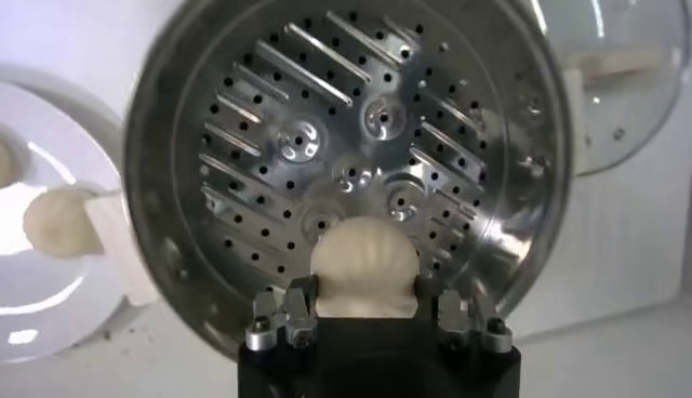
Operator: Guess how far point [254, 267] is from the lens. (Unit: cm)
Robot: 29cm
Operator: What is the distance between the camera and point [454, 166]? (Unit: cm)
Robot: 30cm
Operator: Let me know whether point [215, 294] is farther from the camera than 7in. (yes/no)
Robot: Yes
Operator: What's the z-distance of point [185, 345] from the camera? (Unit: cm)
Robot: 46cm
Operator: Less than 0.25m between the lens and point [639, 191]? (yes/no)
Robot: No
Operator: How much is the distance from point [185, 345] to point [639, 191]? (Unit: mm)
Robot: 678mm
